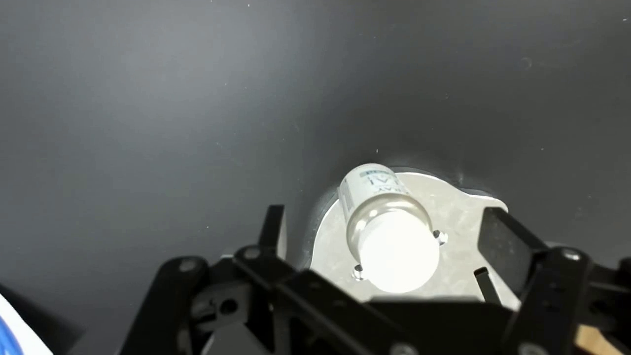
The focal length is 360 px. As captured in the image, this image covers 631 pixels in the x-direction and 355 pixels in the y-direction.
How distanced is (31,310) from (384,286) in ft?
1.135

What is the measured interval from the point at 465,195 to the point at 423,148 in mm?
50

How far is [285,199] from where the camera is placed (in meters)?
0.310

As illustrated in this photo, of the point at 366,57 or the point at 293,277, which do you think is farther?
the point at 366,57

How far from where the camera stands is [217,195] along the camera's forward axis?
309 millimetres

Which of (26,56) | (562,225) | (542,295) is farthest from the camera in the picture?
(562,225)

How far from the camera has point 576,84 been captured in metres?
0.286

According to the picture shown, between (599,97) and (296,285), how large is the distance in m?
0.317

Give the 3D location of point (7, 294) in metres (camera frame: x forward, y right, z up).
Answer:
(0.335, -0.286, -0.106)

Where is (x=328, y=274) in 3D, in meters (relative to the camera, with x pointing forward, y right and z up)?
(0.309, 0.009, -0.081)

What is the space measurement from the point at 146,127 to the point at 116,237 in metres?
0.105

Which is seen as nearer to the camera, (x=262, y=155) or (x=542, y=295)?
(x=542, y=295)

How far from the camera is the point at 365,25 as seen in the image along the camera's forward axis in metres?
0.274

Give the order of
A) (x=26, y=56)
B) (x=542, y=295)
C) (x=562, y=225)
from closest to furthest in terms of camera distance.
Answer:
1. (x=542, y=295)
2. (x=26, y=56)
3. (x=562, y=225)

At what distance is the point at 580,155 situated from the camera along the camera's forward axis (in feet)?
0.989

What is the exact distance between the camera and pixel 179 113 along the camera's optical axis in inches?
11.42

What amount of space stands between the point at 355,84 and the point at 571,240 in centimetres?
23.8

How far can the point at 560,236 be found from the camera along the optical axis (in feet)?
1.053

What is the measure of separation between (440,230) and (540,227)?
0.097 metres

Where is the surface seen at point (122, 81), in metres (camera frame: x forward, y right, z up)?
(0.284, -0.153, 0.077)

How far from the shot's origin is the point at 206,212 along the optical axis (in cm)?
31.3

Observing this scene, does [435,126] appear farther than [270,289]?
Yes

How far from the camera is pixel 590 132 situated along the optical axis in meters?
0.297
